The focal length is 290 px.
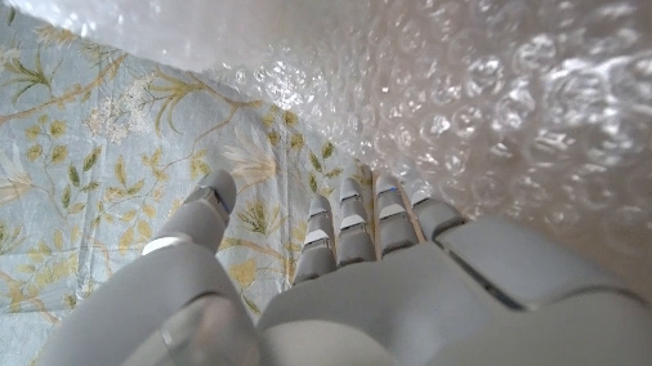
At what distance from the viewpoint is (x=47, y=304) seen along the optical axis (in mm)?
419

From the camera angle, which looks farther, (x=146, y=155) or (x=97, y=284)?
(x=146, y=155)

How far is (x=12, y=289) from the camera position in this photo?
42.1 cm

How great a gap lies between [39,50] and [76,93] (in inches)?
5.17

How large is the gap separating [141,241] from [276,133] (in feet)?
0.945

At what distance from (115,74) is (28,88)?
0.168 metres

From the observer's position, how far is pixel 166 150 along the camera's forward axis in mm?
498

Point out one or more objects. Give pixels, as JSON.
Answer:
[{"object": "wrap", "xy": [525, 108]}]

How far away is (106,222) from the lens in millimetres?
465

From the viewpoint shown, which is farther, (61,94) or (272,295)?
(61,94)

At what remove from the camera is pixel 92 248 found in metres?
0.452

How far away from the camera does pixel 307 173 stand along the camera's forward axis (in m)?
0.528

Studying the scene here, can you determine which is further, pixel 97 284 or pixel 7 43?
pixel 7 43

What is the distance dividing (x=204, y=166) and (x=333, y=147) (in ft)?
0.776

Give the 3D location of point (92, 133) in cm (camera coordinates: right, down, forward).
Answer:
(-43.2, -8.4, 50.9)

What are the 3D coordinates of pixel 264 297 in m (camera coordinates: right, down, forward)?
(-0.097, 0.164, 0.437)

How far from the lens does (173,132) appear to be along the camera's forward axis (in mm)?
507

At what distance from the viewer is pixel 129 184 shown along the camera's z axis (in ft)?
1.584
